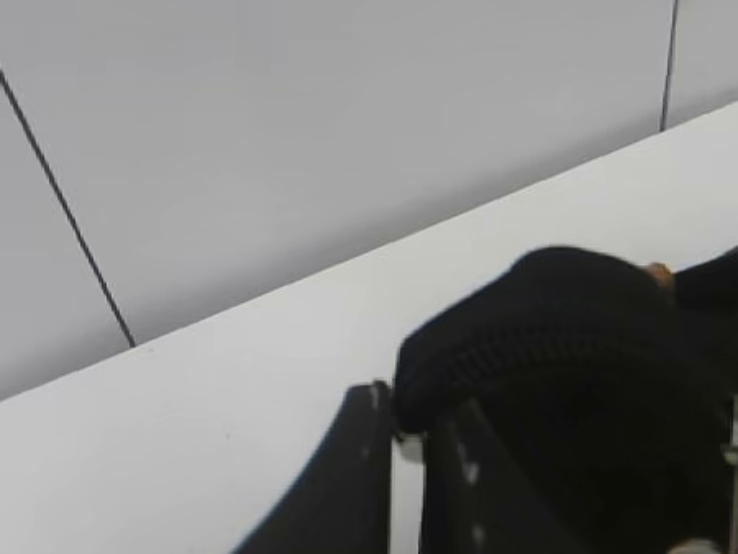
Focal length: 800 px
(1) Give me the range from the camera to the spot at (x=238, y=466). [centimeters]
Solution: 40.2 cm.
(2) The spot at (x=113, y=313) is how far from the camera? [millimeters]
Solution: 479 mm.
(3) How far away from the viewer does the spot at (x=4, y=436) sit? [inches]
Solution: 17.2 in.
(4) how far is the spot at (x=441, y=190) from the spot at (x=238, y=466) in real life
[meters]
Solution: 0.227 m.
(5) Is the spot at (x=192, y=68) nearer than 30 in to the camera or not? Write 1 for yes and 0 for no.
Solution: 1
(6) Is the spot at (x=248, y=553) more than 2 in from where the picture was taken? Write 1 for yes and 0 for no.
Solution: 1
